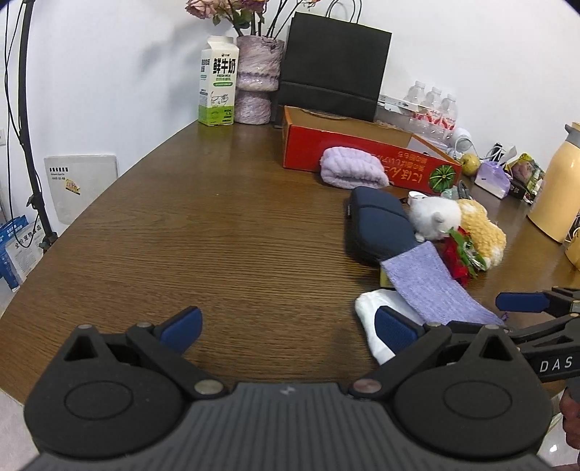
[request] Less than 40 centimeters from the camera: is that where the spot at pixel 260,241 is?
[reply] Yes
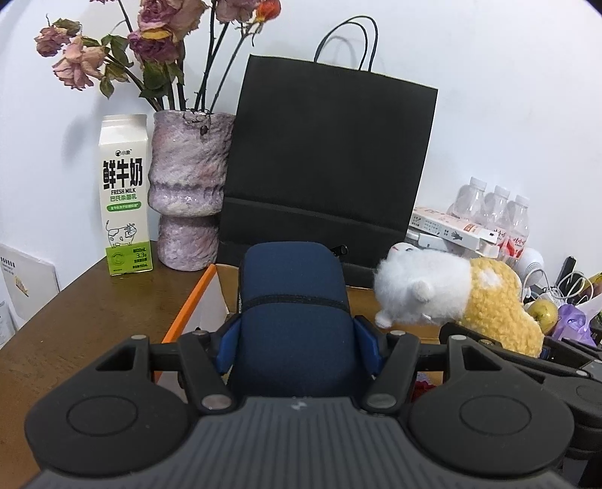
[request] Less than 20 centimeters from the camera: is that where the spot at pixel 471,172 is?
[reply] No
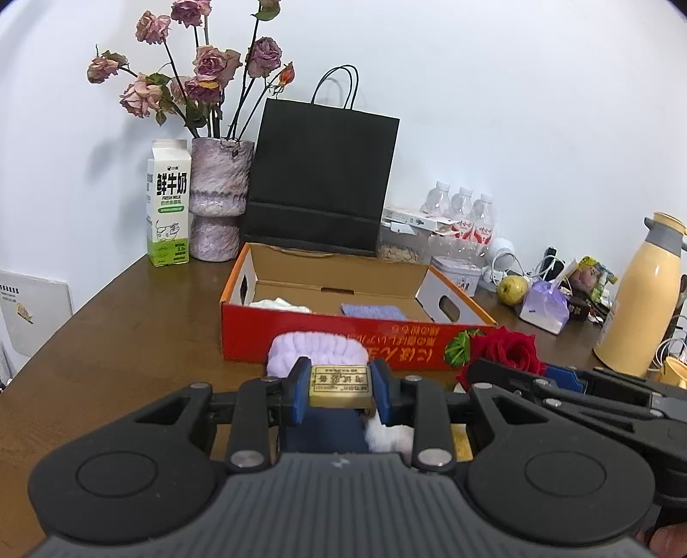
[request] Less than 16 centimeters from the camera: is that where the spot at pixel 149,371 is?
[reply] No
